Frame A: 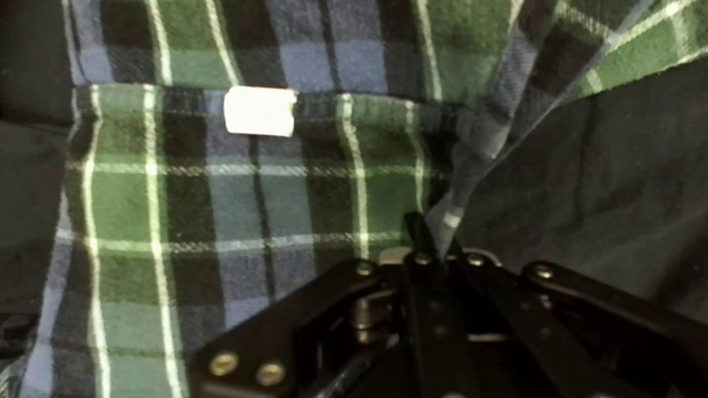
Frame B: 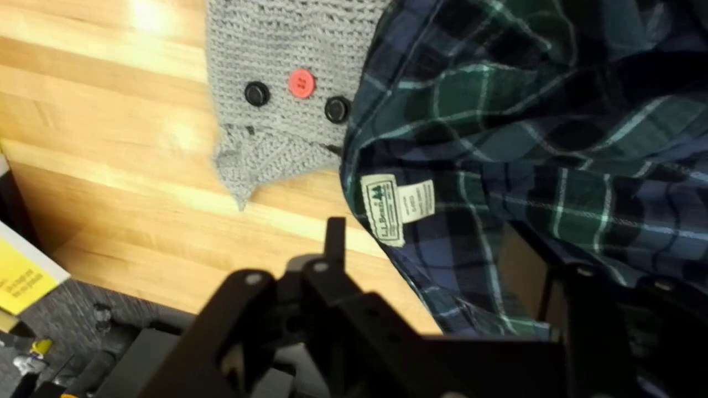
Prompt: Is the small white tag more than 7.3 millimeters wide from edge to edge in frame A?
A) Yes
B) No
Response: A

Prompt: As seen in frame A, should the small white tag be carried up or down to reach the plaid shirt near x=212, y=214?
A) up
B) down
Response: B

